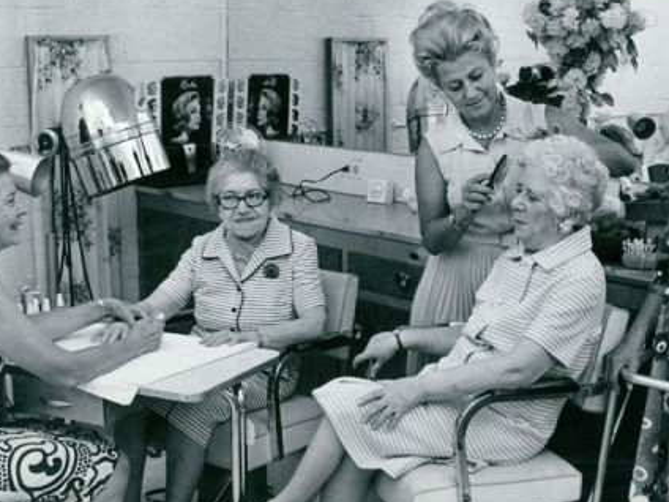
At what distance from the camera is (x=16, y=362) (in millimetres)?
2315

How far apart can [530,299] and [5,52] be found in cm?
234

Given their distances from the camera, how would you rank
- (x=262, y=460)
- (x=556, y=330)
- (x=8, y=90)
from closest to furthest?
(x=556, y=330)
(x=262, y=460)
(x=8, y=90)

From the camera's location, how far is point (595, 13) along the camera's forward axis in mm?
3121

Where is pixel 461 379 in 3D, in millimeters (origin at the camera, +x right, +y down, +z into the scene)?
(279, 282, 2319)

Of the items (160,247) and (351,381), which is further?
(160,247)

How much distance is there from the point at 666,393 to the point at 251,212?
1.19 meters

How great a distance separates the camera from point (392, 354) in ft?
8.66

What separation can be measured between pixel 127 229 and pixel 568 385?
8.22 feet

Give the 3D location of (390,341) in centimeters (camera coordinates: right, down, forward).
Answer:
(14, 23, 265)

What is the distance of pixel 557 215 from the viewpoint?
2.35 metres

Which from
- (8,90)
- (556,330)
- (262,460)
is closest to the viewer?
(556,330)

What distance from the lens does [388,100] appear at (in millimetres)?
3900

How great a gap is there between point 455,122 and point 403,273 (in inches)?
25.6

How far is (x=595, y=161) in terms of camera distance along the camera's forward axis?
2.36 m

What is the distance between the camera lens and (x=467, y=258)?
2.79 m

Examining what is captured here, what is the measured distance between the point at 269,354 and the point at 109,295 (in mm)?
1967

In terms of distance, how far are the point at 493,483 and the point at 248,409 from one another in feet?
2.50

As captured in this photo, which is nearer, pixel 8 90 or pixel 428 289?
pixel 428 289

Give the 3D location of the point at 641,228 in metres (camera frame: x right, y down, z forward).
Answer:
(0.86, -0.06, 2.93)

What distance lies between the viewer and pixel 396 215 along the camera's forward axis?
11.9ft

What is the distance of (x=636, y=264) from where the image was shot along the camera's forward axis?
2.77 meters

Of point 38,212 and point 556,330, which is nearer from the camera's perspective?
point 556,330
